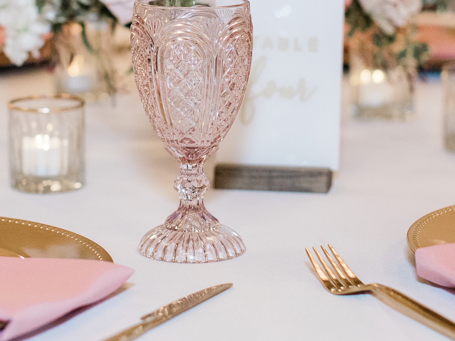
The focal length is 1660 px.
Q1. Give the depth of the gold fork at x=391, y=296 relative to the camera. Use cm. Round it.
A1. About 99 cm from the camera.

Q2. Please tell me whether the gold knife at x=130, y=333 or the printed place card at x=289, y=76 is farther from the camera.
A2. The printed place card is the farther one.

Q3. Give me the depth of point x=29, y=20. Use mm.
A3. About 1340 mm from the camera.

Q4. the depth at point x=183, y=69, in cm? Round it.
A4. 105 cm or so.

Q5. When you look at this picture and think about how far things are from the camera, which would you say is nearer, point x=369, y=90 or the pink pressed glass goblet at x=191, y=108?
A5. The pink pressed glass goblet at x=191, y=108 is the nearer one.

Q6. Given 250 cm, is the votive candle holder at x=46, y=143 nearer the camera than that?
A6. Yes.

